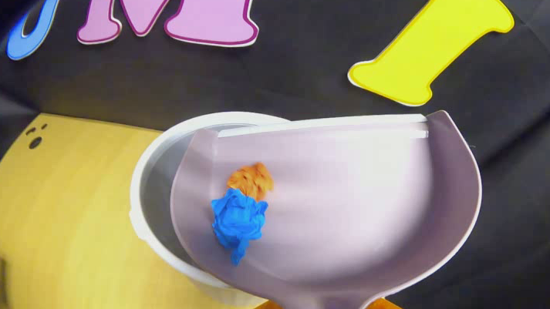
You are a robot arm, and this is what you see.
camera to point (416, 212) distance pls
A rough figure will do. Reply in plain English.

Along the camera's viewing axis, point (416, 212) is 0.14 meters out.

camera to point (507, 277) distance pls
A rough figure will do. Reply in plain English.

Along the camera's viewing axis, point (507, 277) is 0.33 meters out.

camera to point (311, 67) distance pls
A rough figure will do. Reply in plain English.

Along the camera's viewing axis, point (311, 67) is 0.34 meters out.

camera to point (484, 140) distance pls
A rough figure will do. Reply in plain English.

Along the camera's viewing axis, point (484, 140) is 0.37 meters out.

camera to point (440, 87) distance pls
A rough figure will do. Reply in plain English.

Along the camera's viewing axis, point (440, 87) is 0.32 meters out.

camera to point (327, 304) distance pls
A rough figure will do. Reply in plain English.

Along the camera's viewing axis, point (327, 304) is 0.10 meters out.

